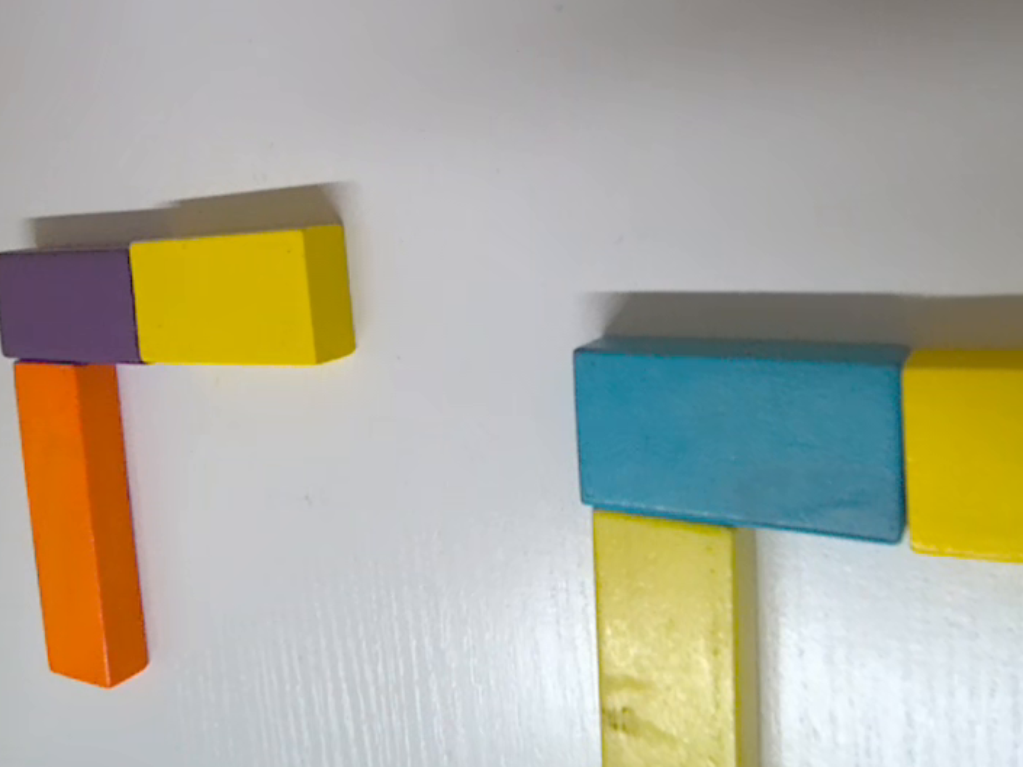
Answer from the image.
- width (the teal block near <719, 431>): 31 mm
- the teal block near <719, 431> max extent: 57 mm
